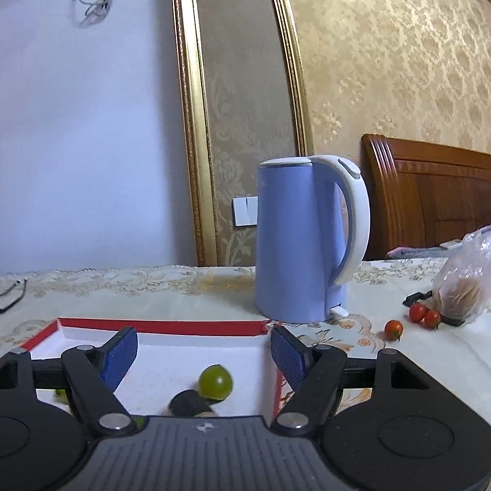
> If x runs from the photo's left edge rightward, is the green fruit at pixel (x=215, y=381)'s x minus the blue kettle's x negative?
Yes
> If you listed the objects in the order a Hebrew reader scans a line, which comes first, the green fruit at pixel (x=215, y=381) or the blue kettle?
The blue kettle
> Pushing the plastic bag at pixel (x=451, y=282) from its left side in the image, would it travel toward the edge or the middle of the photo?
The edge
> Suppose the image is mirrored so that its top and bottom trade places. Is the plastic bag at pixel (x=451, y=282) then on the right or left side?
Right
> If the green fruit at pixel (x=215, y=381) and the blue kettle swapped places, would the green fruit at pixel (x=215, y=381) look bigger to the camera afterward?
No
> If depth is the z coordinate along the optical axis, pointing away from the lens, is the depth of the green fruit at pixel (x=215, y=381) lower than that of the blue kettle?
Yes
